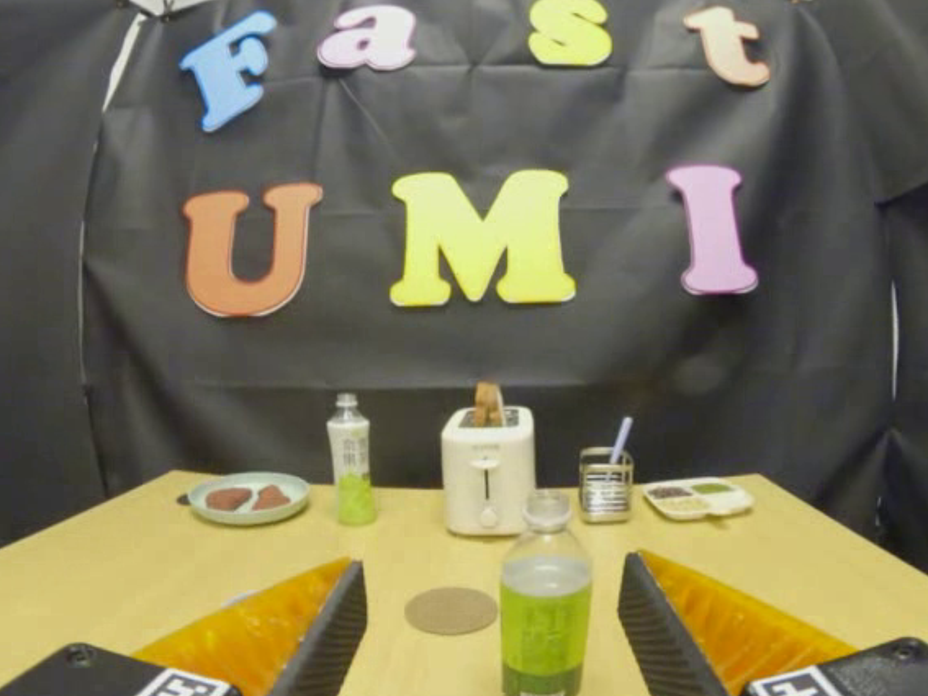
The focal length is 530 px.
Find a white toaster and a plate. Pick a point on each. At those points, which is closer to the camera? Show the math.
White toaster: pixel (488, 469), depth ≈ 66.8 cm
Plate: pixel (249, 498), depth ≈ 74.6 cm
Compare the depths: 66.8 < 74.6
Answer: white toaster
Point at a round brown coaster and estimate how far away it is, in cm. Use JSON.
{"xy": [450, 610], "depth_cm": 46.5}
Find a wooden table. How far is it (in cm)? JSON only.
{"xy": [90, 587], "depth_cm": 38.9}
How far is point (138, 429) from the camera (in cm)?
93.6
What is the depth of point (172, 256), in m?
0.953
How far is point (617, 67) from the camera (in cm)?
100.2
